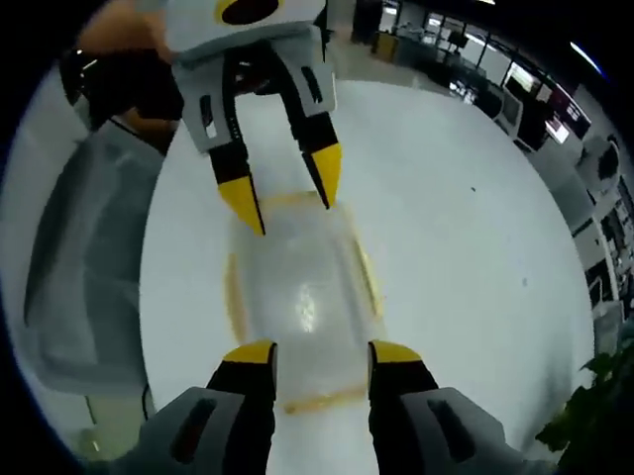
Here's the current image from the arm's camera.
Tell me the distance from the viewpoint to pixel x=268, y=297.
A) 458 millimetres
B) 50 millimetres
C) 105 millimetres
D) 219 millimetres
D

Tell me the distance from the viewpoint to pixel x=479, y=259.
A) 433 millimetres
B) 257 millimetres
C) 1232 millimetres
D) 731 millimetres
B

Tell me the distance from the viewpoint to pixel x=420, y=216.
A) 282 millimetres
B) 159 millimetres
A

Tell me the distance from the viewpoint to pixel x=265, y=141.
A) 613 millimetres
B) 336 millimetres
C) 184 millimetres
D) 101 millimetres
B

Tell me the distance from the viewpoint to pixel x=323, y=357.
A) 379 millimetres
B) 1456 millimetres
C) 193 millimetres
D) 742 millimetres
C

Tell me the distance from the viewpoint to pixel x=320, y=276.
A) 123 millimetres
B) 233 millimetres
B

